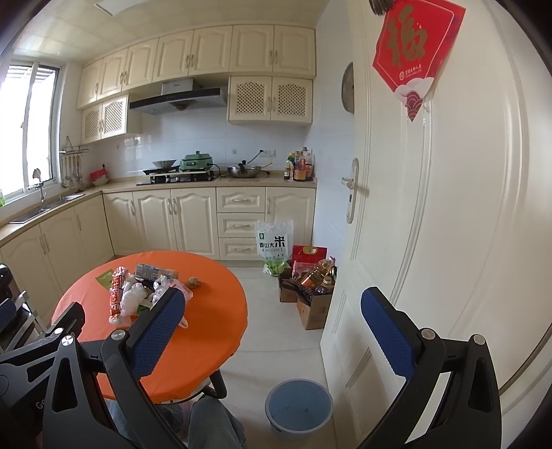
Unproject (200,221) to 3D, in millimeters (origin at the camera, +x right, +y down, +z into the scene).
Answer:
(-600, -48, 1738)

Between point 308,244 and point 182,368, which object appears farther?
point 308,244

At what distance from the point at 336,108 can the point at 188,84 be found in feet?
4.498

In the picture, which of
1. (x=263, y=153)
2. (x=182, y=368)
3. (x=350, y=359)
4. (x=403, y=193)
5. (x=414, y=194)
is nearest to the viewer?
(x=182, y=368)

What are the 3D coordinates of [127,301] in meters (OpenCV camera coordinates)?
(-0.304, 0.156, 0.354)

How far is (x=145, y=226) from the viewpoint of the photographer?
5.678ft

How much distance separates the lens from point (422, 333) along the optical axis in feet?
0.215

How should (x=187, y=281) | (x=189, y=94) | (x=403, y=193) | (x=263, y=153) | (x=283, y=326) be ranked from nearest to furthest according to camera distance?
(x=403, y=193)
(x=187, y=281)
(x=283, y=326)
(x=189, y=94)
(x=263, y=153)

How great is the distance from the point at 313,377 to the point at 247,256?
1185 mm

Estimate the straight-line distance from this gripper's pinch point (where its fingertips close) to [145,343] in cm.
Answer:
8.3

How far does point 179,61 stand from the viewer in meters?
1.387

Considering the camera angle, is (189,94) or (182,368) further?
(189,94)

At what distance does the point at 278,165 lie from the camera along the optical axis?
211.5 cm

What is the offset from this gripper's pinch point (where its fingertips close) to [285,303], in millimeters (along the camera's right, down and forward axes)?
(102, 521, 1350)

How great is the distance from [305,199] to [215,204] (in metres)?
0.732

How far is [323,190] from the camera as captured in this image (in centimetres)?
148.3

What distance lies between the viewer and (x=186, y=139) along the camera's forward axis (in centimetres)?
198.2

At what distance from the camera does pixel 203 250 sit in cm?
183.6

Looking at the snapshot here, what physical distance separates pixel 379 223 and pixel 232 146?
1.829 m

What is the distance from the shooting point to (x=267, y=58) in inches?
56.52

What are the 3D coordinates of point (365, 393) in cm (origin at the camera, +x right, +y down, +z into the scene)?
(29.9, 52.2, 46.5)

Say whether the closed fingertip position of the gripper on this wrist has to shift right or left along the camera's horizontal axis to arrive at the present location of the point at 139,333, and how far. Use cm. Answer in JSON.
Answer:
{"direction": "left", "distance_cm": 5.6}

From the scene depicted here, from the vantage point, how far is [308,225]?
177.9 centimetres

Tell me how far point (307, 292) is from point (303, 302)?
6.9cm

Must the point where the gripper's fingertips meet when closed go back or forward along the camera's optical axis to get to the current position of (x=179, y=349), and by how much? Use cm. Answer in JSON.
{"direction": "forward", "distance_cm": 19.3}

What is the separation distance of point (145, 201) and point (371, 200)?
1.769 m

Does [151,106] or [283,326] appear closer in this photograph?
[283,326]
